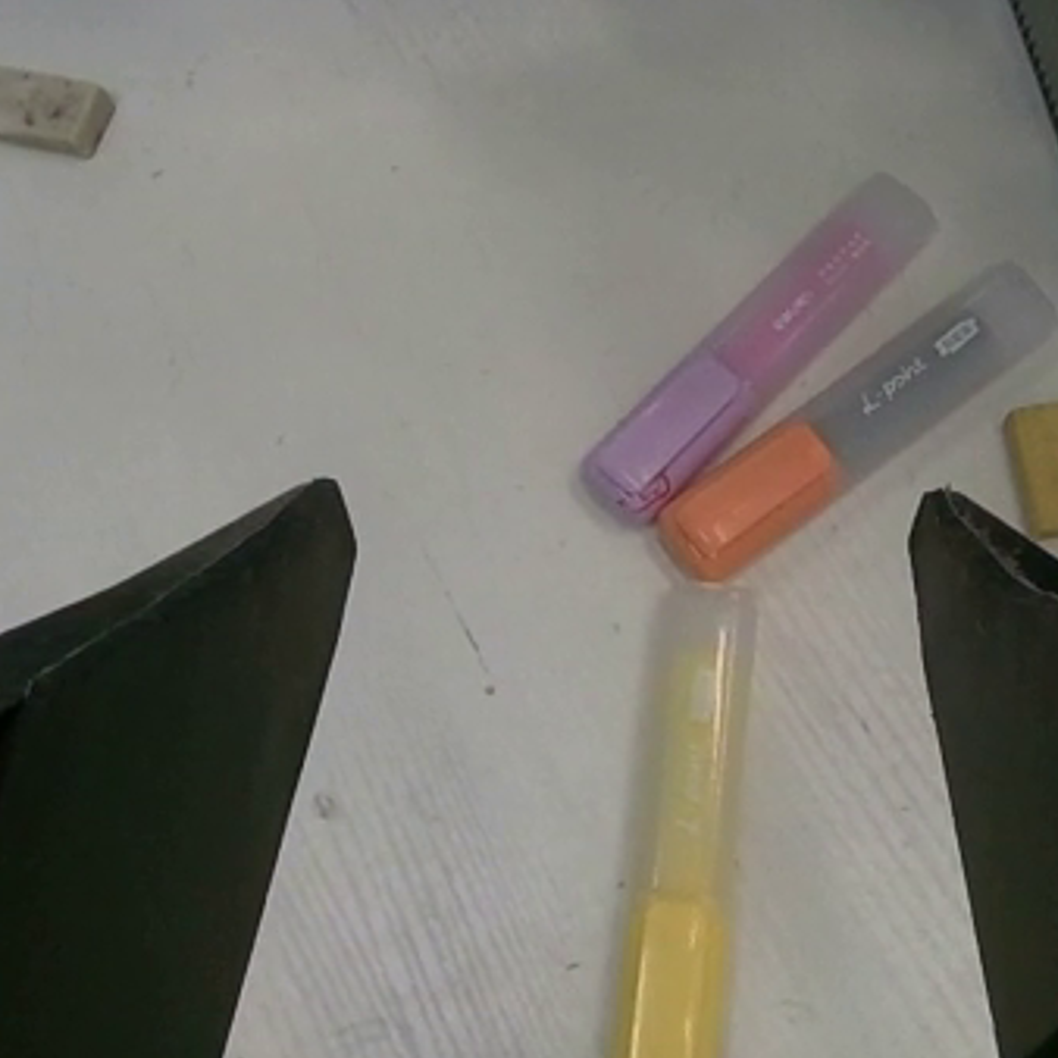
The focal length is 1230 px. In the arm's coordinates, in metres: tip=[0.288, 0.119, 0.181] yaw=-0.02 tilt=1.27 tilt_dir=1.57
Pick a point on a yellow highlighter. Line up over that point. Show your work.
Yellow highlighter: pixel (662, 1056)
Going straight down, the gripper lands at: (676, 698)
Offset right in the image ≈ -0.002 m
Offset up in the image ≈ -0.076 m
Image right, in the arm's axes = (cos(yaw), sin(yaw)) = (cos(-0.02), sin(-0.02)) = (1.000, -0.020)
Image up, in the arm's axes = (-sin(yaw), cos(yaw)) = (0.020, 1.000)
Move = offset right × image right + offset up × image up = -0.002 × (1.000, -0.020) + (-0.076) × (0.020, 1.000) = (-0.004, -0.076) m
Target = tip + move = (0.288, 0.119) + (-0.004, -0.076) = (0.284, 0.043) m
Distance to move = √((-0.004)² + (-0.076)²) = 0.076 m
Lined up to begin with (within 0.02 m)? 0.076 ≥ 0.02, so no
